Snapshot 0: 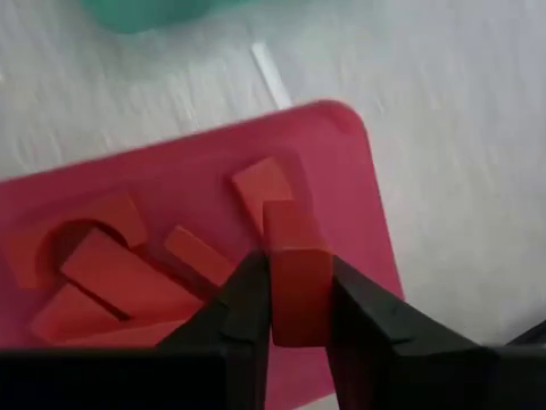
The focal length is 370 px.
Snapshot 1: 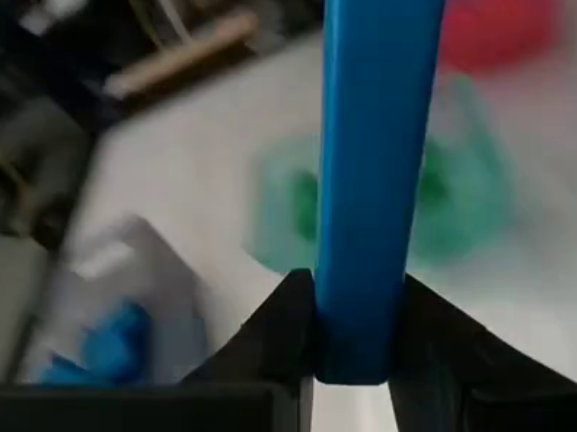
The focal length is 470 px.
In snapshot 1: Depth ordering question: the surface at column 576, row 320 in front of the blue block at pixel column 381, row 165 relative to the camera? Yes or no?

No.

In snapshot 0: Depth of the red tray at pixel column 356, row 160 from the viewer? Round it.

0.17 metres.

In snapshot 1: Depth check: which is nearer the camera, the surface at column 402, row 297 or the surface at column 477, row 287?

The surface at column 402, row 297.

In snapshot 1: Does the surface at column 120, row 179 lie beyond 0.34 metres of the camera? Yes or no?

Yes.

